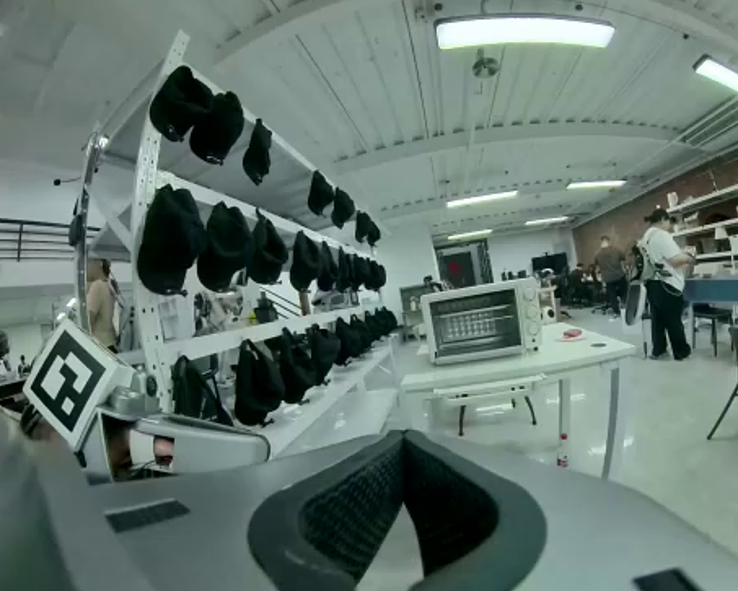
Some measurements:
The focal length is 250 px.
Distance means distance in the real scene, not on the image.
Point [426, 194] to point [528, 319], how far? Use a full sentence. The distance of point [426, 194] from point [528, 319] is about 13.6 ft.
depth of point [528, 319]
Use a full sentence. The depth of point [528, 319] is 2.4 ft.
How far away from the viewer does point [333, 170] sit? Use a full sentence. Looking through the camera, point [333, 170] is about 9.9 ft away.
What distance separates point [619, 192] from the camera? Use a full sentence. By my estimate, point [619, 192] is 10.9 ft from the camera.
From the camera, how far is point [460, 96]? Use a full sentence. In camera coordinates, point [460, 96] has a depth of 6.4 ft.
